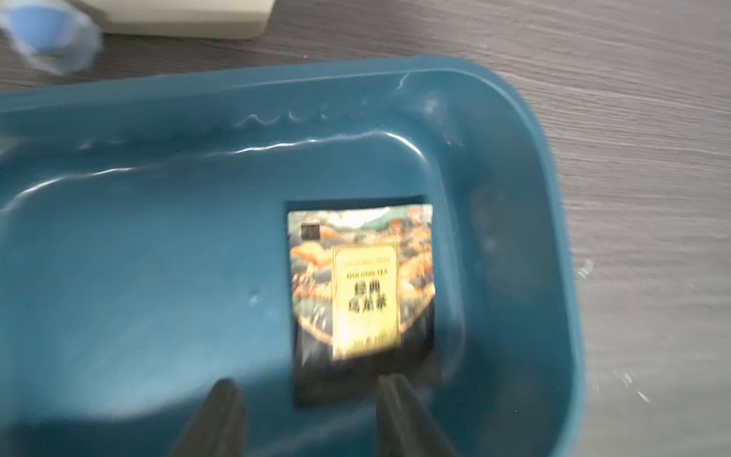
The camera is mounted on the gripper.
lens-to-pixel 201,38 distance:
0.17m.
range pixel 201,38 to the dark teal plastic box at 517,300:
0.19m.
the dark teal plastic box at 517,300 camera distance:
0.20m.
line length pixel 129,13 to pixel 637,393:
0.36m.
